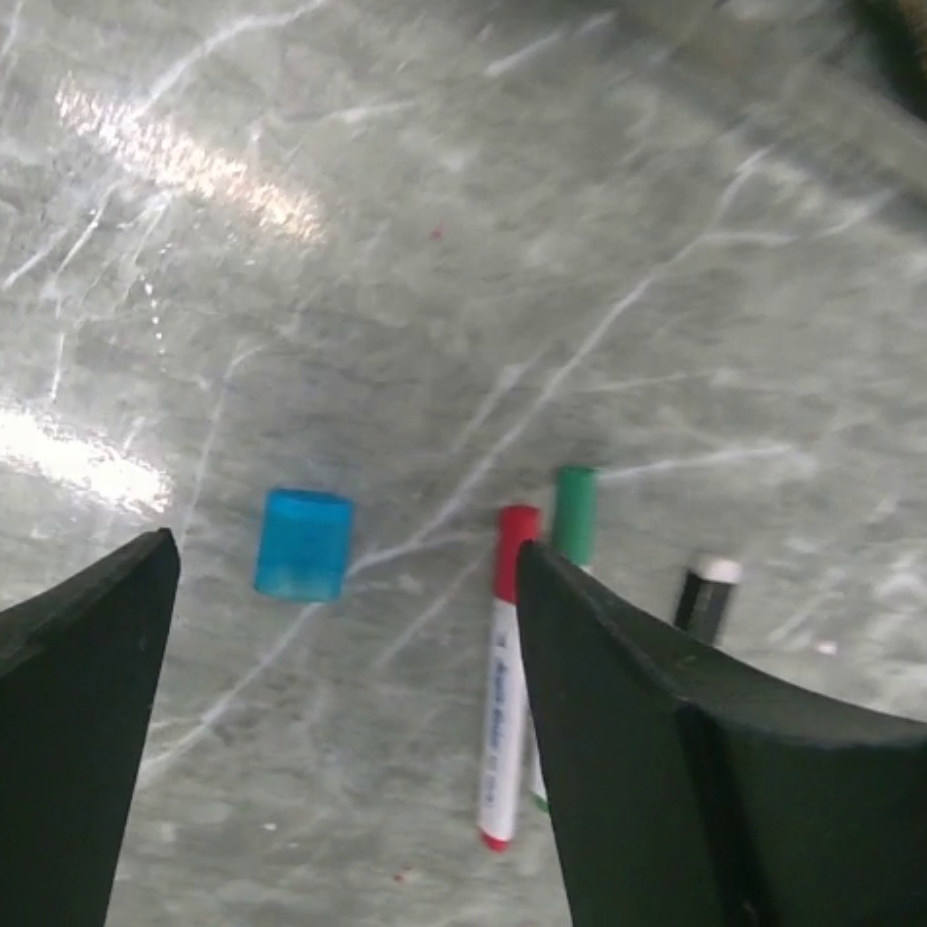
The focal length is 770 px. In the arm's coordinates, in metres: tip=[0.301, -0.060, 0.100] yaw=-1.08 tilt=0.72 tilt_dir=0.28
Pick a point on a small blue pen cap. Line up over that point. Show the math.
Small blue pen cap: pixel (302, 544)
Spot straight below the gripper: (307, 471)
Gap right in the picture ~ -0.003 m
Gap up in the picture ~ -0.020 m
Picture right, in the arm's axes = (cos(yaw), sin(yaw)) = (cos(-1.08), sin(-1.08)) = (0.471, -0.882)
Picture up, in the arm's axes = (-sin(yaw), cos(yaw)) = (0.882, 0.471)
Move = gap right * picture right + gap up * picture up = -0.003 * (0.471, -0.882) + (-0.020) * (0.882, 0.471) = (-0.019, -0.007) m
Goal = tip + move = (0.301, -0.060) + (-0.019, -0.007) = (0.282, -0.067) m
Length of the move = sqrt((-0.019)**2 + (-0.007)**2) = 0.02025 m
Lined up to begin with (within 0.02 m)? 0.02025 >= 0.02, so no
